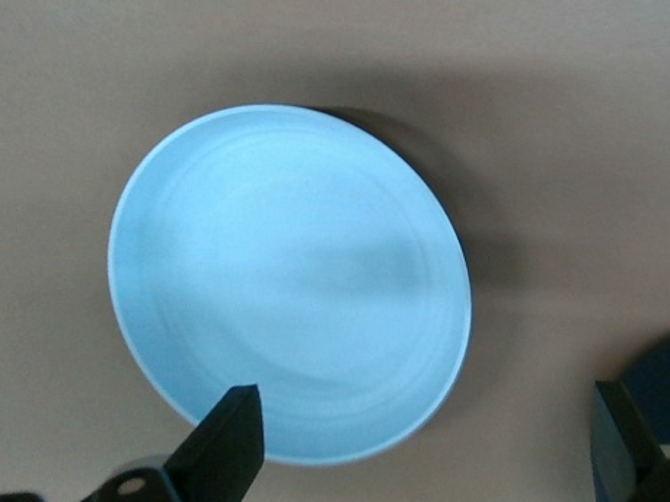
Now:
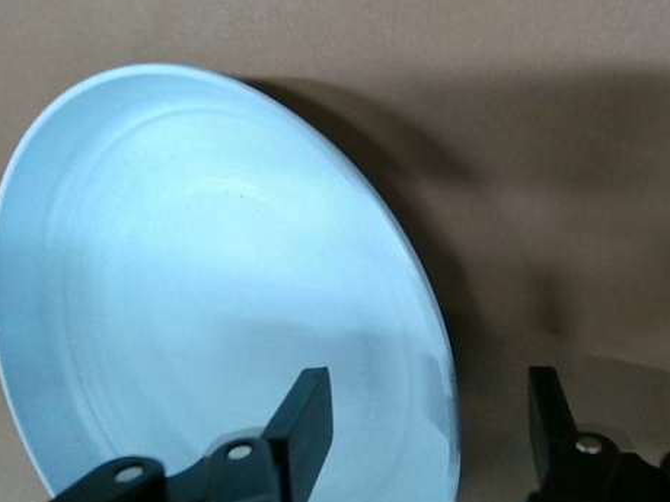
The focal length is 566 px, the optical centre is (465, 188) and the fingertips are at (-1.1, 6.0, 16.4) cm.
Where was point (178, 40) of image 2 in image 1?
[254, 76]
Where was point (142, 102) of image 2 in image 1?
[229, 129]
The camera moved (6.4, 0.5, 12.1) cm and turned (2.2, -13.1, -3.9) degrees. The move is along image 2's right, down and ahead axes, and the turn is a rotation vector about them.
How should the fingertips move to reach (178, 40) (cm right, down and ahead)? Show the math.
Same point in image 1: (254, 76)
Lens distortion: small
Corrected for the turn = (254, 76) rotated by (-2.2, 13.1, 3.9) degrees = (400, 95)
Shift in x = 400 - 178 = 222 px
Pixels from centre = 400 - 465 = -65 px
Depth = (focal length * move right - pixels from centre * move ahead) / shift = (566 * 6.4 - (-65) * 12.1) / 222 = (3622.4 - (-786.5)) / 222 = 4408.9 / 222 = 19.9 cm
Right of the camera = (x - centre x) * depth / focal length = (178 - 465) * 19.9 / 566 = -10.1 cm
Down from the camera = (y - centre y) * depth / focal length = (40 - 188) * 19.9 / 566 = -5.2 cm
Offset = (right, down, depth) - fingertips = (-10.1, -5.2, 19.9) - (-1.1, 6.0, 16.4) = (-9.0, -11.2, 3.5) cm
Would closing now pinch that exact spot? no
